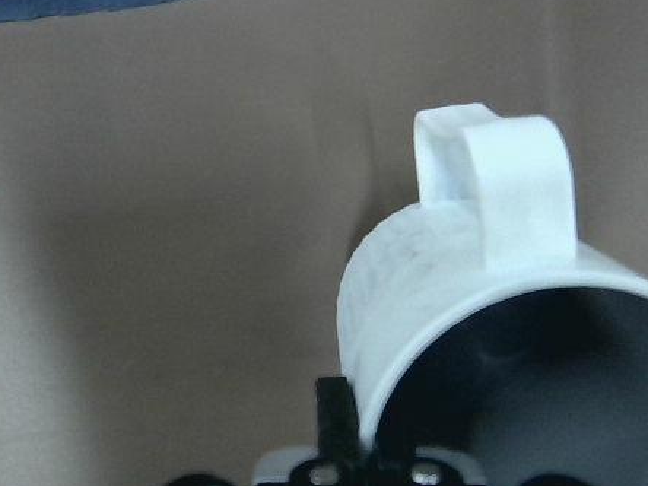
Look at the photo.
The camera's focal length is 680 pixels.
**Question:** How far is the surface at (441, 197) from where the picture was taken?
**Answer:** Around 20.6 cm.

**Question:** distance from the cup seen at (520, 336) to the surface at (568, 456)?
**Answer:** Around 4.0 cm.

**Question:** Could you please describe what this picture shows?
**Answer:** A close-up view shows a white mug with a dark inside tipped over on a plain brown surface, with dark gripper parts at the bottom edge and a bit of blue in the top left corner.

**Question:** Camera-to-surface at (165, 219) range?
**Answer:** Around 21.9 cm.

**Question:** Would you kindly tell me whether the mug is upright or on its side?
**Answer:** On its side

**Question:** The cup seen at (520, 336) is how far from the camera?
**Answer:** Around 22.2 cm.

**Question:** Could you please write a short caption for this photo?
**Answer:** A white mug with a dark interior lies on a brown surface beside a gripper.

